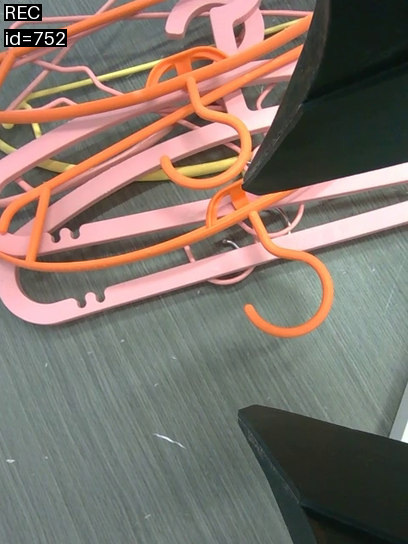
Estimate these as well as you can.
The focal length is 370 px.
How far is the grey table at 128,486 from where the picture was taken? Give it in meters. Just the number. 0.26
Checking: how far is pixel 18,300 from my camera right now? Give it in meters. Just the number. 0.27
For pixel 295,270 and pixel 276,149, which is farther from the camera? pixel 295,270
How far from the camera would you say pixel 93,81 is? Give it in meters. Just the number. 0.32
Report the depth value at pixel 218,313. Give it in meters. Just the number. 0.28
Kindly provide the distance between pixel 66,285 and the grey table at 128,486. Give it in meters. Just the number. 0.16
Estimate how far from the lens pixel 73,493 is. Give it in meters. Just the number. 0.26
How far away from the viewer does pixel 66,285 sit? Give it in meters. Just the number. 0.30
